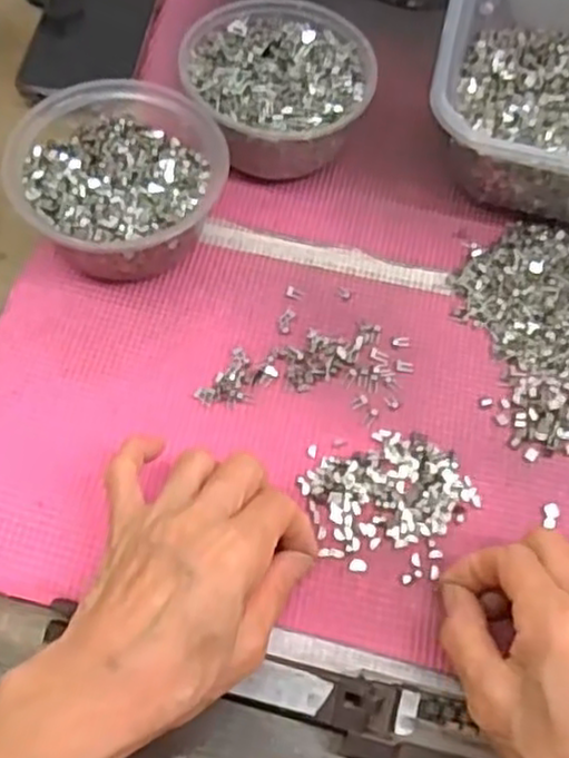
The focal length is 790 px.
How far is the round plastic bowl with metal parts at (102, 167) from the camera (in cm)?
45.1
